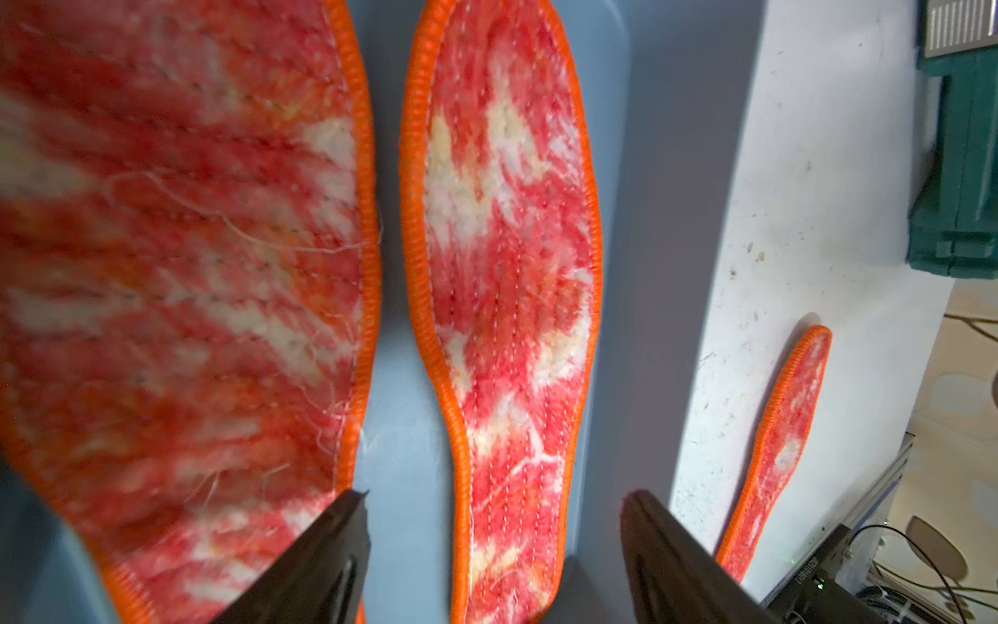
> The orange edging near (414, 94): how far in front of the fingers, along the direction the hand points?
0.035 m
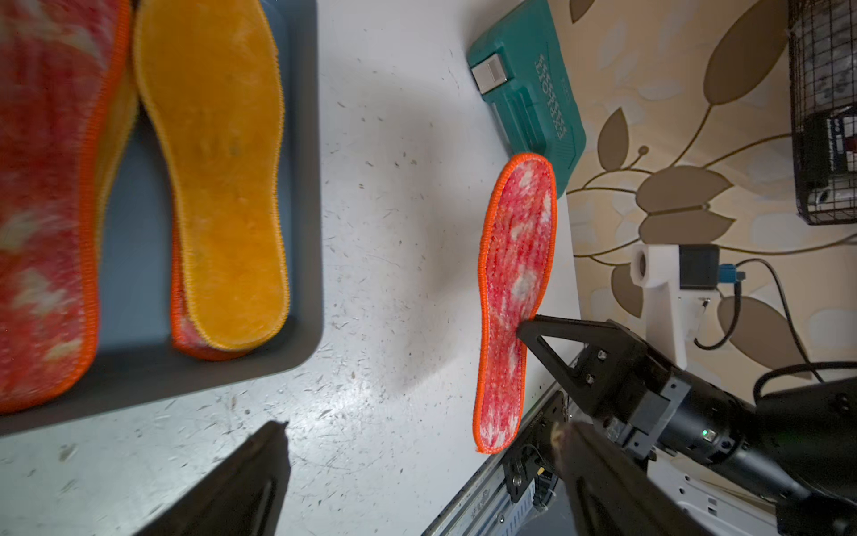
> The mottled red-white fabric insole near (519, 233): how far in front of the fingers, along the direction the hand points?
0.172 m
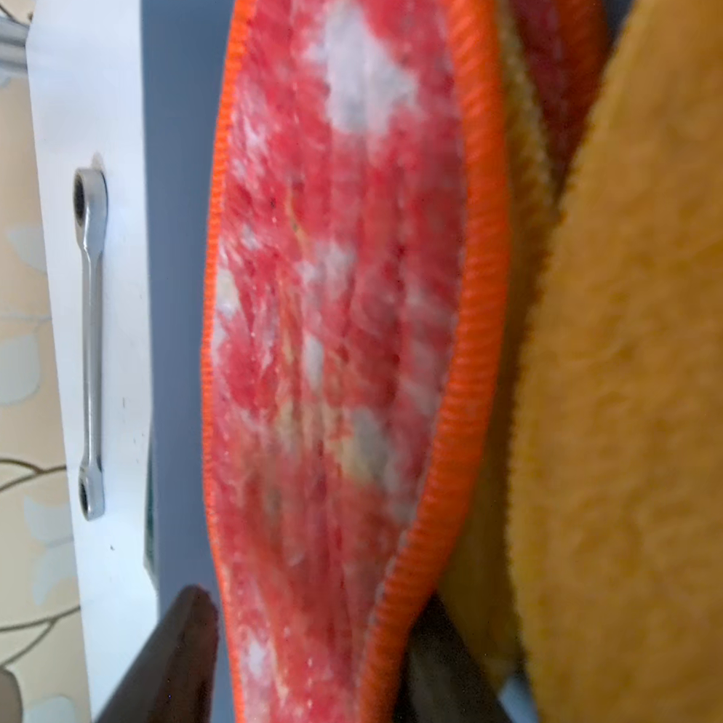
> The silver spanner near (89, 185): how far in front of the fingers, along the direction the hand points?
0.209 m
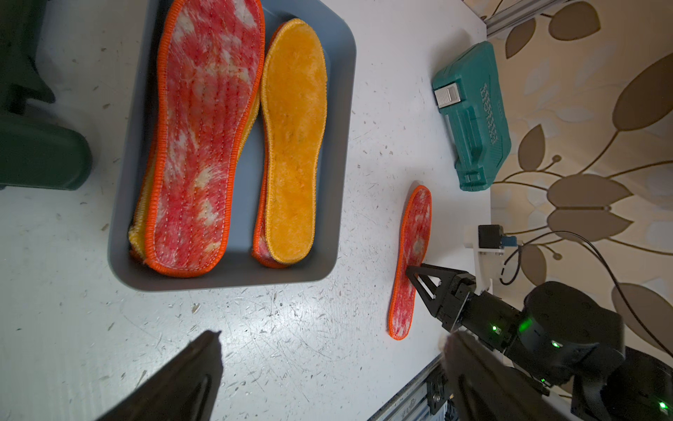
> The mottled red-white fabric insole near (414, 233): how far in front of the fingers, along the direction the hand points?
0.284 m
